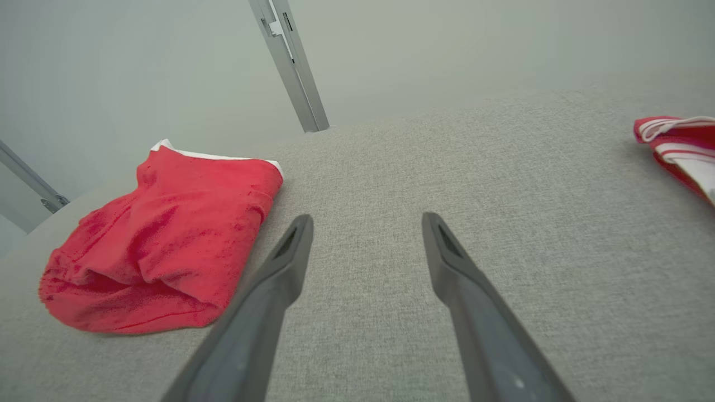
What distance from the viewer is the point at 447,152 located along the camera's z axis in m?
0.265

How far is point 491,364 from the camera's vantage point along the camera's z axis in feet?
0.189

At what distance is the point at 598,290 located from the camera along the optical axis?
0.471 ft

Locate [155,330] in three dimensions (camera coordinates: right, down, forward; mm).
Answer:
(-144, 91, 191)

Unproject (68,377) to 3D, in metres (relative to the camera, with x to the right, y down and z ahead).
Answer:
(-0.210, 0.127, 0.186)

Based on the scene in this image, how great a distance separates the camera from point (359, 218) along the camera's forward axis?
22.4 cm

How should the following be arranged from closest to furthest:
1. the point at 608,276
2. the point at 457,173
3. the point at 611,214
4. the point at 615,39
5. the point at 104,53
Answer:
the point at 608,276
the point at 611,214
the point at 457,173
the point at 615,39
the point at 104,53

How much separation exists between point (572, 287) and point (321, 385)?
14.5 cm

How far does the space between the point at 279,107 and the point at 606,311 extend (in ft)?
2.323

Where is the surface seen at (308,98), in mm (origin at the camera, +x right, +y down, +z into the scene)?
(-120, -252, 673)

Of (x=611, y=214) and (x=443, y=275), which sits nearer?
(x=443, y=275)

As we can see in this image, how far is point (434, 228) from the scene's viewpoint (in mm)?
97

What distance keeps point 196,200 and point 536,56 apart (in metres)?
0.691

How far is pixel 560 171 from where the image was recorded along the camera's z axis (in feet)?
0.690

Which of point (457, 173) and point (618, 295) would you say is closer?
point (618, 295)

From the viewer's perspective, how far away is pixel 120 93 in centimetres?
69.4

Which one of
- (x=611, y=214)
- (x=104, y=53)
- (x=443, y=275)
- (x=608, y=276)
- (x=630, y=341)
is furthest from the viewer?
(x=104, y=53)

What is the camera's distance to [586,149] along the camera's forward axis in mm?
221

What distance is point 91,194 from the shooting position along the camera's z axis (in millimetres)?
462

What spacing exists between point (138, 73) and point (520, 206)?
2.834 ft

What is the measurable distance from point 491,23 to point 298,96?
44.4 centimetres

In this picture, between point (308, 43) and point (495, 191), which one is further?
point (308, 43)

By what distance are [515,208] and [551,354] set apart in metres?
0.096
